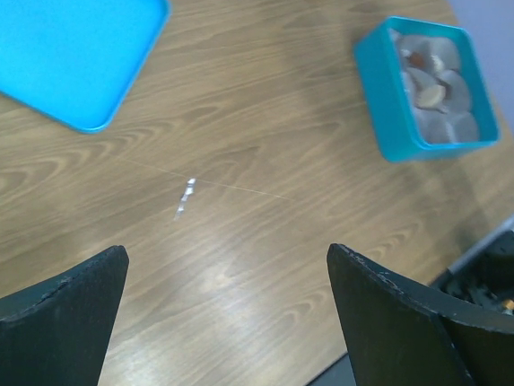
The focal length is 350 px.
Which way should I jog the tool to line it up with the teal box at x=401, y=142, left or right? For the teal box at x=401, y=142, it's right.
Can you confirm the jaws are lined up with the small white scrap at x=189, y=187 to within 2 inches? no
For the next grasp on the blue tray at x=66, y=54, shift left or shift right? I'm going with left.
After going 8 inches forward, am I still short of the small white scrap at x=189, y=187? no
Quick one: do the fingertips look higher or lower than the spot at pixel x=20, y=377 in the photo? The fingertips are higher in the photo.
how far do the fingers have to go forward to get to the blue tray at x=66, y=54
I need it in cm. About 24.2 centimeters along the axis.
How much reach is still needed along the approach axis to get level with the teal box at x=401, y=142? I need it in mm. 266 millimeters ahead.
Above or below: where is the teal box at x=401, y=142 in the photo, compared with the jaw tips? In the photo, the teal box at x=401, y=142 is above the jaw tips.
